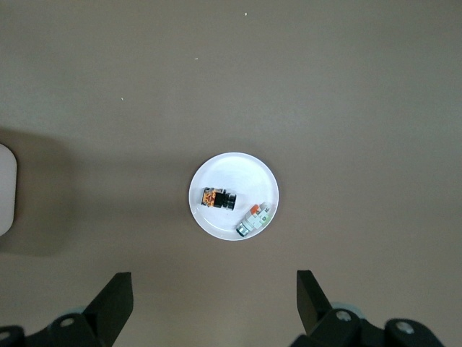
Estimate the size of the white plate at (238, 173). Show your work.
True size ≈ 18.4 cm
Edge pixels: (189, 196), (278, 196)
Size in the image = 278 - 189 = 89 px
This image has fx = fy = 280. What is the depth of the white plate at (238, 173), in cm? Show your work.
Depth = focal length · true size / size in the image = 280 · 18.4 / 89 = 57.9 cm
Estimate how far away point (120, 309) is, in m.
0.135
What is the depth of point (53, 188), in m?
0.574
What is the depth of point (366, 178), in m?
0.595
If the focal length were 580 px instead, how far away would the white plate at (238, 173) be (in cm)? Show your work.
Depth = focal length · true size / size in the image = 580 · 18.4 / 89 = 119.9 cm
